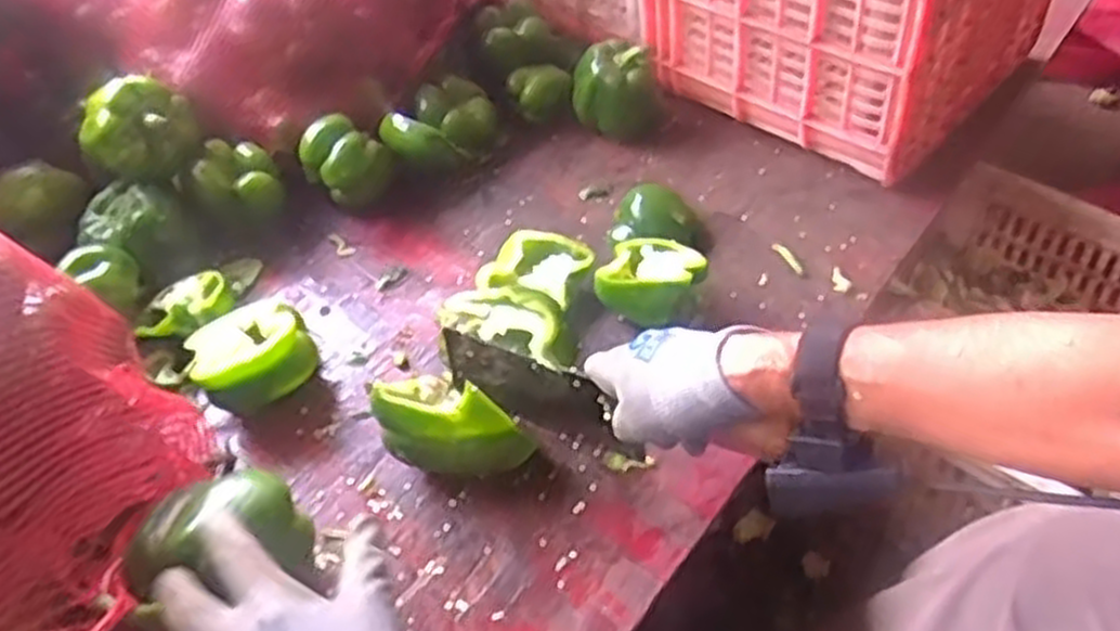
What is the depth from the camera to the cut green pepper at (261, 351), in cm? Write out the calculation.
Opposite edges: (190, 382), (304, 320)
True span across the view ≈ 9.5 cm
Apparent span = √((304 − 190)² + (382 − 320)²) = 130 px
Focal length ≈ 870 px
Depth = focal length × true span ÷ apparent span = 870 × 9.5 ÷ 130 = 63.6 cm
